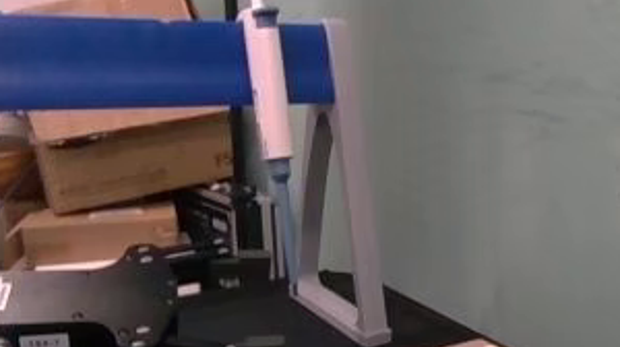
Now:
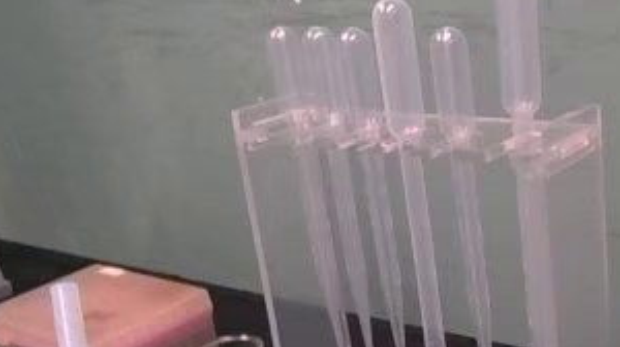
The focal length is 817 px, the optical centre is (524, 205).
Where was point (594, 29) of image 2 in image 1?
out of view
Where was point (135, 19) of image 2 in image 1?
[526, 100]
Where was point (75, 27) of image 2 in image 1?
[470, 100]
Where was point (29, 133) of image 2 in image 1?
[408, 185]
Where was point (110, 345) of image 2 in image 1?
out of view
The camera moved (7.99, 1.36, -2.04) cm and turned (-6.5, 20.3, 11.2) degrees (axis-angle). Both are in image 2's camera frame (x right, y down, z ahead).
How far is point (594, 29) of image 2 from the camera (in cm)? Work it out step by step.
Same point in image 1: out of view, so can't triangulate
Estimated depth ~ 71.3 cm
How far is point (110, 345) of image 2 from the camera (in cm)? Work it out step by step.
Same point in image 1: out of view, so can't triangulate
Estimated depth ~ 45.6 cm
